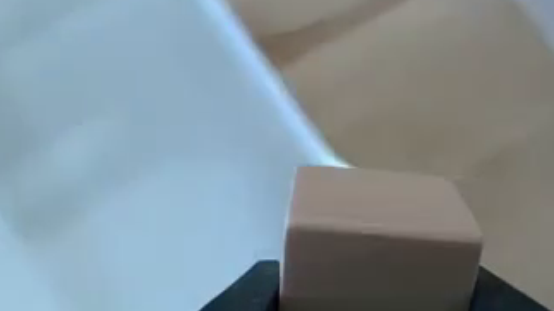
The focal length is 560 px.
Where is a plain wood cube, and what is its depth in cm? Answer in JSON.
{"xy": [385, 236], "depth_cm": 8.4}
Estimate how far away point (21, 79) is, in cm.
27.1
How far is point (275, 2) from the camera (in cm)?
28.3
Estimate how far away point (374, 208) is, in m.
0.090
